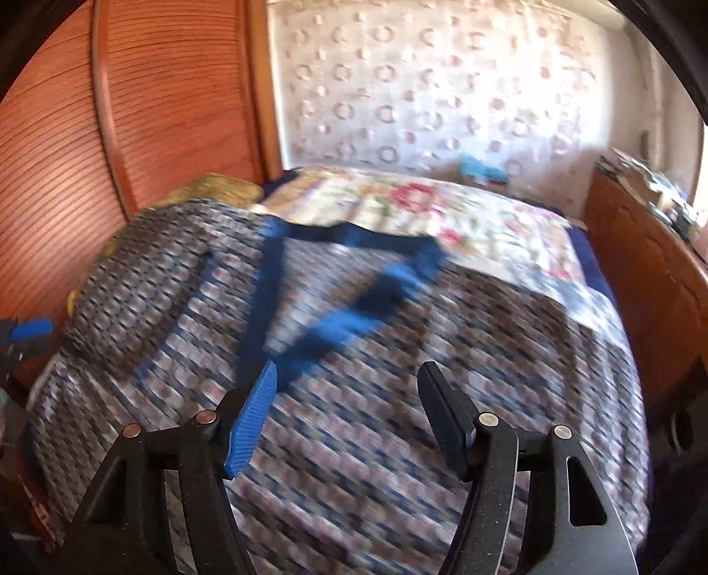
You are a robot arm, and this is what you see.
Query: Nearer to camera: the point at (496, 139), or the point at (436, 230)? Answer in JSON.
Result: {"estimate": "point at (436, 230)"}
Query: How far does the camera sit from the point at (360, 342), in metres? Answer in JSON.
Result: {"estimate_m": 0.205}
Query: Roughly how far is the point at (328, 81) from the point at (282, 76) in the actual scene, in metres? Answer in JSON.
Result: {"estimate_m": 0.409}
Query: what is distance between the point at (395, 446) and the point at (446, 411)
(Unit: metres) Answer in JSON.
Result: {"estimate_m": 0.093}
